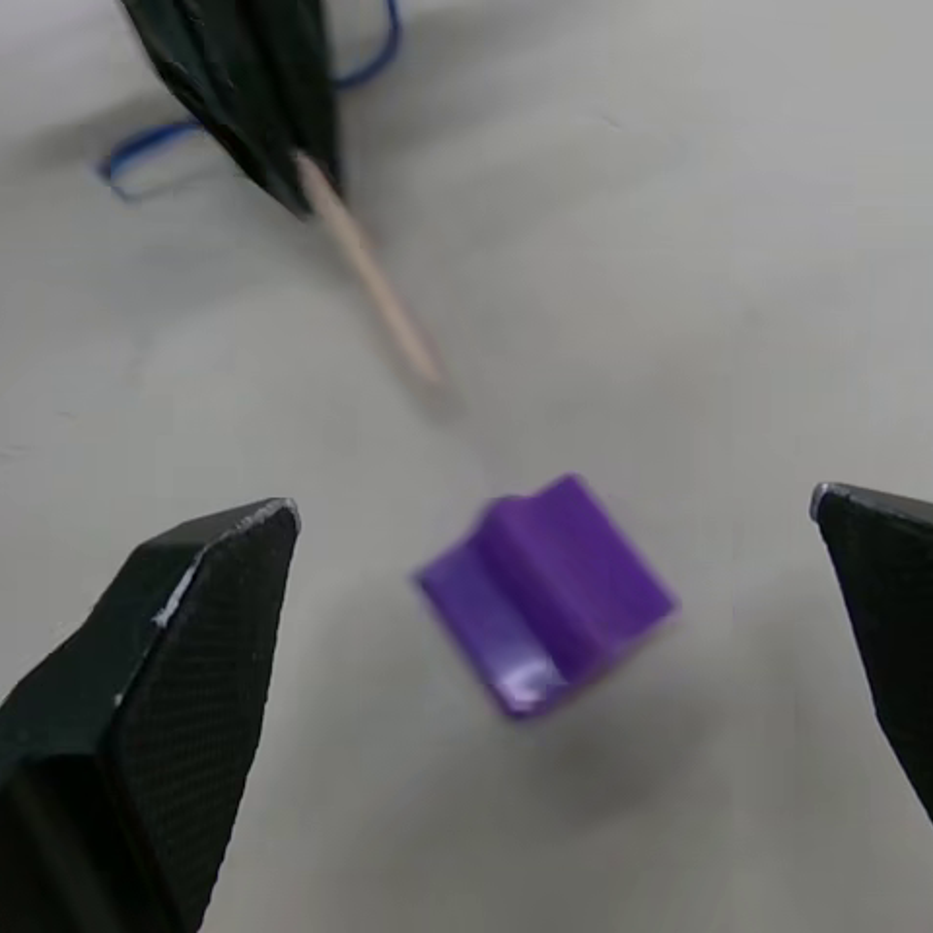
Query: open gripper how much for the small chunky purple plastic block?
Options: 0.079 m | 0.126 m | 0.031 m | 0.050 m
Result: 0.031 m
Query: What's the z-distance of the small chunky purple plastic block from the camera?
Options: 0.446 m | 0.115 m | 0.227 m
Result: 0.115 m
